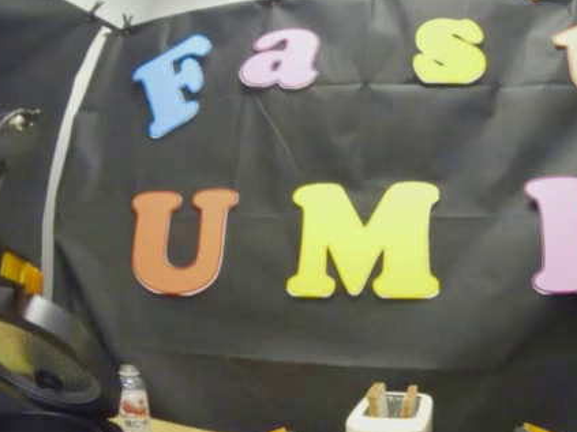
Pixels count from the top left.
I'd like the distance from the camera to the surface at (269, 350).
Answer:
990 mm
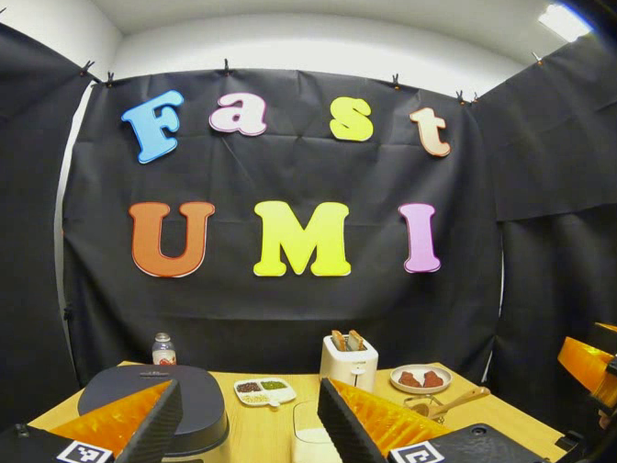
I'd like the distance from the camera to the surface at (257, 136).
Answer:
1009 mm
